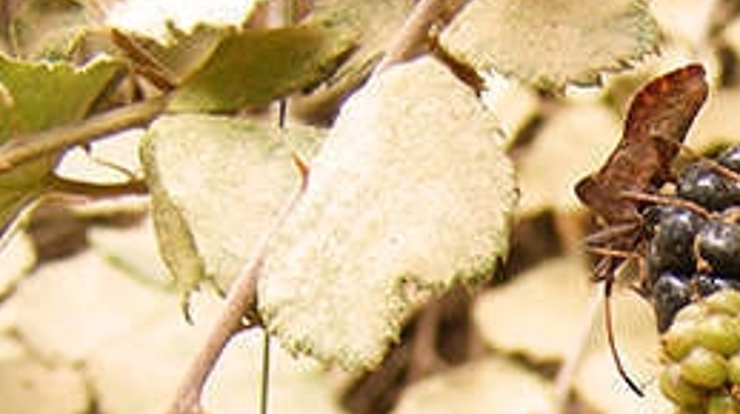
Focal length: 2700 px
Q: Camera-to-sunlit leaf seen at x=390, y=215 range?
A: 17 cm.
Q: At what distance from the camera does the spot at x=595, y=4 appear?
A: 18 cm.
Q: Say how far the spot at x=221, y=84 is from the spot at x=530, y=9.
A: 2 cm.
